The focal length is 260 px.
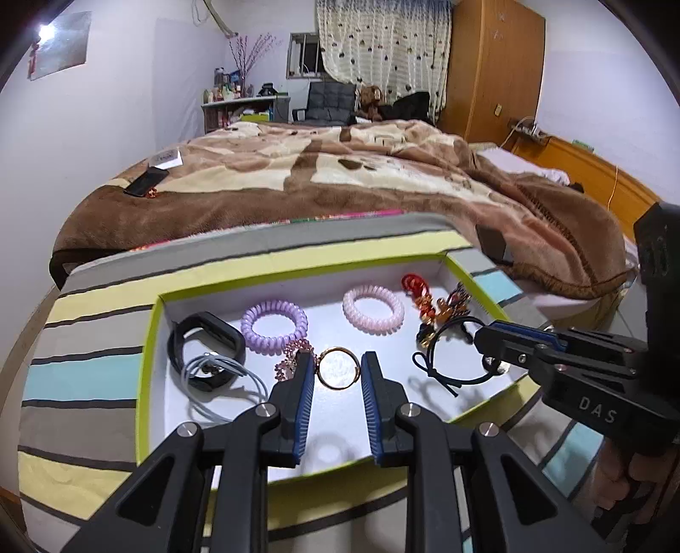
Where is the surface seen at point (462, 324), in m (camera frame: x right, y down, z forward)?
(0.115, 0.029, 0.218)

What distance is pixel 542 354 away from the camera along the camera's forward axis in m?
0.10

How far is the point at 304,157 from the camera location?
0.75 meters

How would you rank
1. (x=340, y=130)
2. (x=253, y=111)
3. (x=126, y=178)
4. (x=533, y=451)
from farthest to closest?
(x=253, y=111), (x=340, y=130), (x=126, y=178), (x=533, y=451)

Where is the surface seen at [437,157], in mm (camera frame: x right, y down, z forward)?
(408, -547, 901)

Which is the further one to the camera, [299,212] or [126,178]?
[126,178]

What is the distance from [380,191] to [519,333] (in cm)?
56.9

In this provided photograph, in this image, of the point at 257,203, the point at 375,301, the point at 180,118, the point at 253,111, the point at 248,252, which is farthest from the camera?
the point at 253,111

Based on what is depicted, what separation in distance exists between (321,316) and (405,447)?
159 millimetres

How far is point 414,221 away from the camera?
36.6 centimetres

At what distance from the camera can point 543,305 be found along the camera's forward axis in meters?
0.44

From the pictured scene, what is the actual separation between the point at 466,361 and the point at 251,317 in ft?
0.59

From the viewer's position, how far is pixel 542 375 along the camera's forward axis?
0.303 feet

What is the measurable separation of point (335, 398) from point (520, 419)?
153 mm

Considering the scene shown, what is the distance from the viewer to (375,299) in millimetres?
237

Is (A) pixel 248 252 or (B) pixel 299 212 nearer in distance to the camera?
(A) pixel 248 252

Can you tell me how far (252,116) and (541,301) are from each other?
2359 mm

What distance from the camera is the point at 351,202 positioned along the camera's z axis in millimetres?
564

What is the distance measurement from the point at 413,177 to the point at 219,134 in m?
0.96

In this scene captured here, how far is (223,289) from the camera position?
20.0 centimetres

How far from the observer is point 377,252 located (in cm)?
30.1

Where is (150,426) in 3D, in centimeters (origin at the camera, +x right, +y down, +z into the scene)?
(-11.2, 8.1, 11.2)

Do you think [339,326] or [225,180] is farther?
[225,180]
